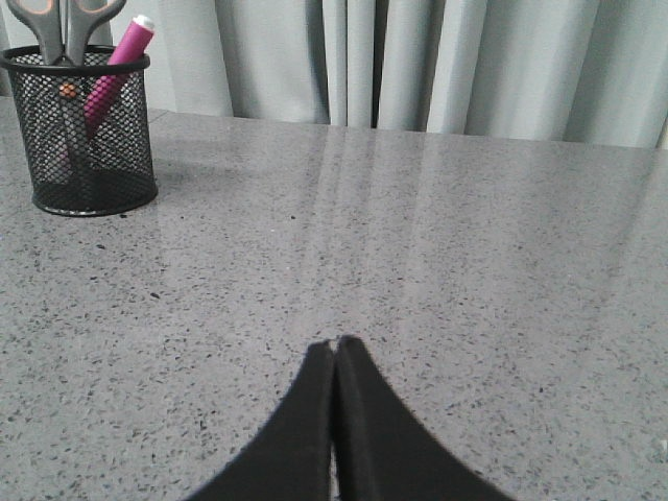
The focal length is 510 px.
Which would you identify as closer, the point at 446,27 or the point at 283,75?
the point at 446,27

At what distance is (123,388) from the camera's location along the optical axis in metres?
0.208

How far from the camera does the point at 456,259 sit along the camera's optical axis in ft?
1.050

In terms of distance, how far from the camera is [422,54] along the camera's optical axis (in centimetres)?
59.6

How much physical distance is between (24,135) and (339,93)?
34.9 cm

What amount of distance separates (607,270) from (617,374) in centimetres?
10.3

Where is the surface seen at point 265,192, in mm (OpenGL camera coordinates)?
(-57, 37, -399)

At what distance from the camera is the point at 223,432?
191mm

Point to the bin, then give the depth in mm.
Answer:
[81, 132], 325 mm

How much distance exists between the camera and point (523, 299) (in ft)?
0.931

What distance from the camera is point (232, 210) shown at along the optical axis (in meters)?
0.365

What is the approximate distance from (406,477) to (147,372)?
0.586ft

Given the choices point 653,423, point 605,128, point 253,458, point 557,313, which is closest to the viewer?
point 253,458

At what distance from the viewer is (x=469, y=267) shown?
0.311 meters

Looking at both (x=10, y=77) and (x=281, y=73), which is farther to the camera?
(x=281, y=73)

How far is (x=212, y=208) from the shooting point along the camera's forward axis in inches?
14.44

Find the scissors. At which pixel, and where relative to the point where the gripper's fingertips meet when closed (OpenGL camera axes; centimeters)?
[76, 38], offset (-18.3, 17.2, -24.2)

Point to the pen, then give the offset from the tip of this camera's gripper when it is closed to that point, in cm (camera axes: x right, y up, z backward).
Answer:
(116, 61), offset (-14.9, 15.2, -22.8)

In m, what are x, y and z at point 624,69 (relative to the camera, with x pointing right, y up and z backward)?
(0.320, 0.190, -0.575)

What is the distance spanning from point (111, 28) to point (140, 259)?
0.392 m
